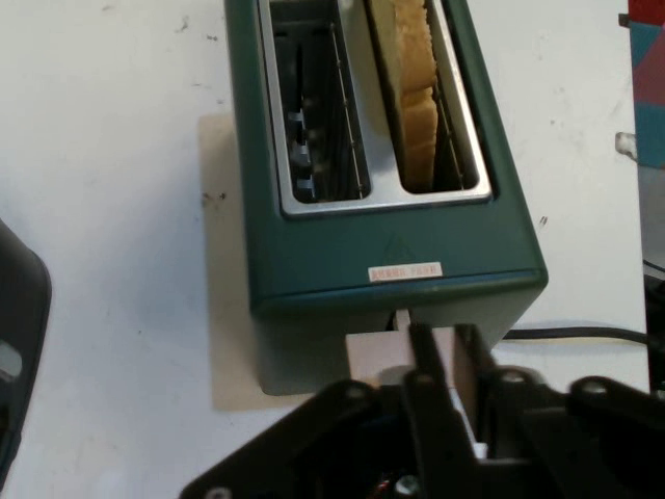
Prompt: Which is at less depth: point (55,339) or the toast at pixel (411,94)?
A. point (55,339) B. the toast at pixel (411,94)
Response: B.

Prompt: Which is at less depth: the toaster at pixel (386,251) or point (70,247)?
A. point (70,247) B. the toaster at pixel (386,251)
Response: B.

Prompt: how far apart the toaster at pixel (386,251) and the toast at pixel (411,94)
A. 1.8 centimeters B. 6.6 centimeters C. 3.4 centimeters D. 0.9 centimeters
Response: B.

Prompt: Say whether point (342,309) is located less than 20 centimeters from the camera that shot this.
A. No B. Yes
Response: A.

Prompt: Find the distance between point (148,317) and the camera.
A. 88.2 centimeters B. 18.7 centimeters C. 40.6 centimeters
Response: C.

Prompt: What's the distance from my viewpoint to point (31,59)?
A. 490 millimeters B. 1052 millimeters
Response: A.

